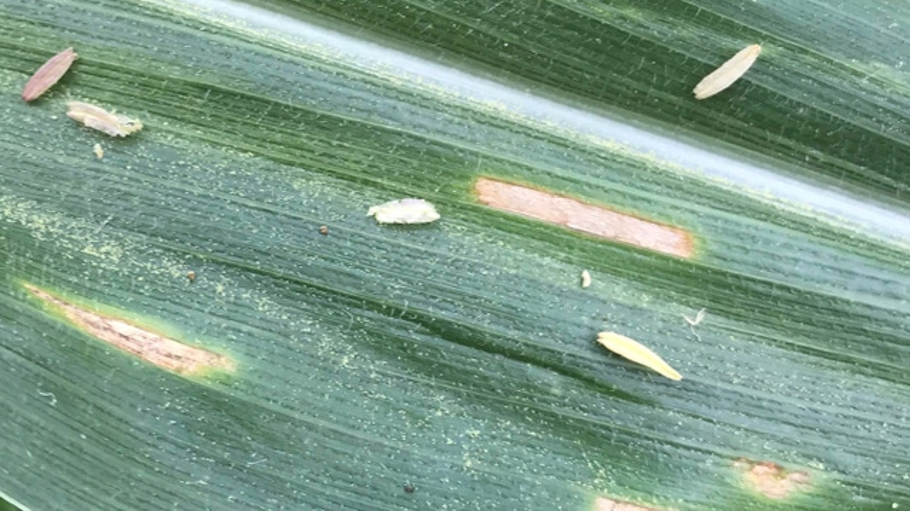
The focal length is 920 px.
1. How long would the elongated brown lesion at (584,218) be if I held it up to a ruler?
Around 1.7 cm
2. Looking at this photo, what's the depth of the elongated brown lesion at (584,218)?
Around 6.9 cm
3. Edge to edge, how wide is the elongated brown lesion at (584,218)?
Around 0.2 cm
